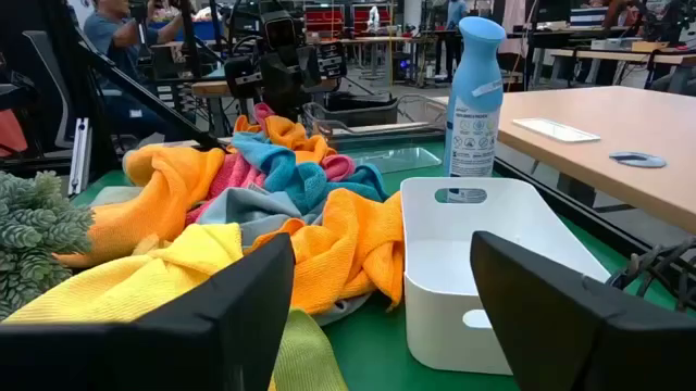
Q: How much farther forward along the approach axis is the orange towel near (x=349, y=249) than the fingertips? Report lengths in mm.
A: 176 mm.
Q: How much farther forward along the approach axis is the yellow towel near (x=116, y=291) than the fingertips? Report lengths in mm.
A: 80 mm.
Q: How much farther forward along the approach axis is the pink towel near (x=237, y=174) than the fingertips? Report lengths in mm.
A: 375 mm.
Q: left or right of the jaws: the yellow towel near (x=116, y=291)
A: Left.
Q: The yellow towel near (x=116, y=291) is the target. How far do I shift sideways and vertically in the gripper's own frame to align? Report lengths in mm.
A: Left 150 mm and down 74 mm.
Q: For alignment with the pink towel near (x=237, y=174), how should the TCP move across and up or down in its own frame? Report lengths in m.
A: Left 0.165 m and down 0.092 m.
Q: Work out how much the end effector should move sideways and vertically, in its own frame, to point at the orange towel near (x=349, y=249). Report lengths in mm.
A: Left 9 mm and down 98 mm.
